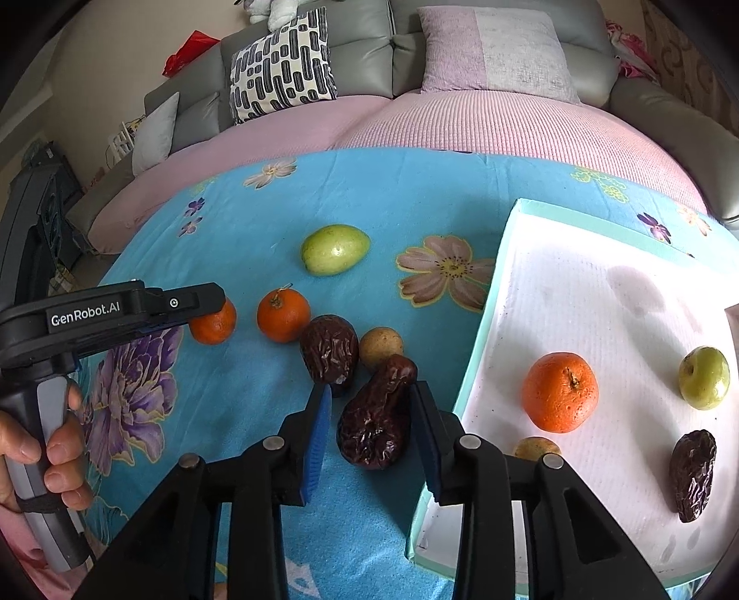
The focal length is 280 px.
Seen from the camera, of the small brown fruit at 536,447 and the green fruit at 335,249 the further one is the green fruit.
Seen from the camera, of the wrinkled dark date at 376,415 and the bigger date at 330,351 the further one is the bigger date.
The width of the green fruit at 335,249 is 3.6 cm.
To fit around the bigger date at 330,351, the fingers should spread 3.0 cm.
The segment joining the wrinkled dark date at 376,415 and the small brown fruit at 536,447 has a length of 7.2 cm.
